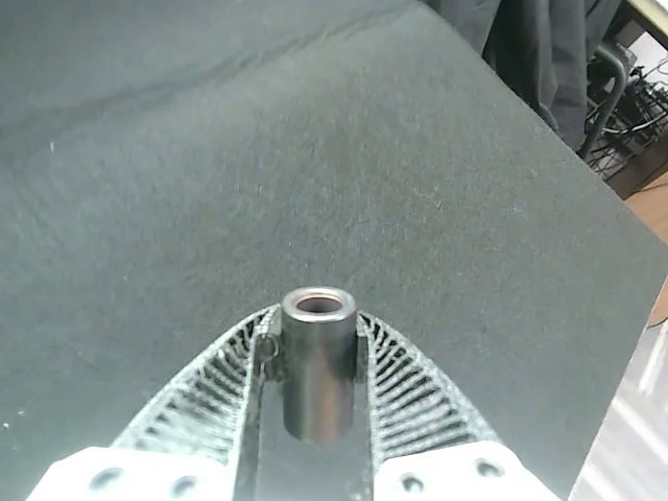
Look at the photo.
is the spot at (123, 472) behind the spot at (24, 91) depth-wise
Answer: No.
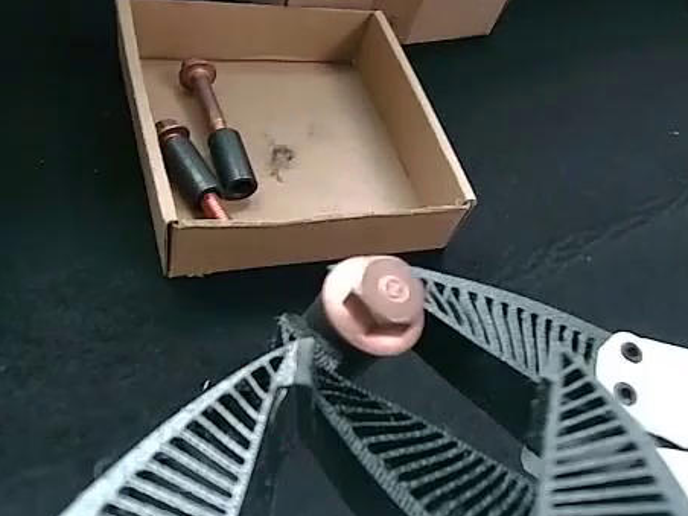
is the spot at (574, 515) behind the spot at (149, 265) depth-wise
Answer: No.
